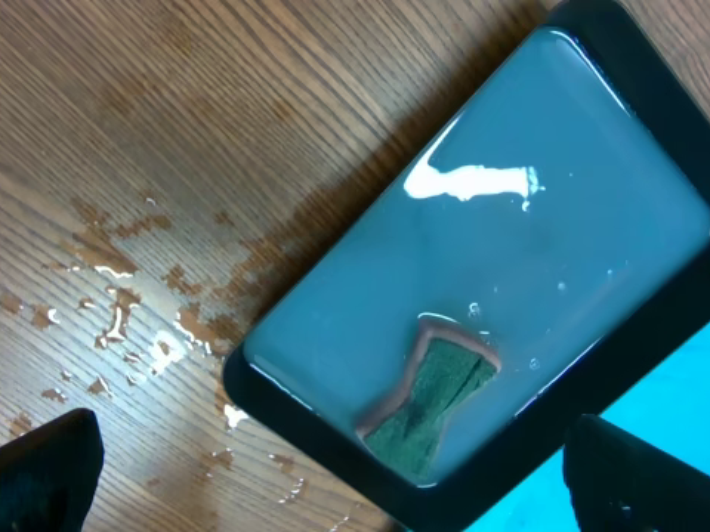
measured depth of the surface at <55, 466> (cm) = 7.8
closer to camera (the surface at <252, 160> vs the surface at <108, 458>) = surface at <252, 160>
the surface at <417, 494> depth from viewpoint (cm) = 32.3
the surface at <299, 486> z-depth (cm) = 32.6
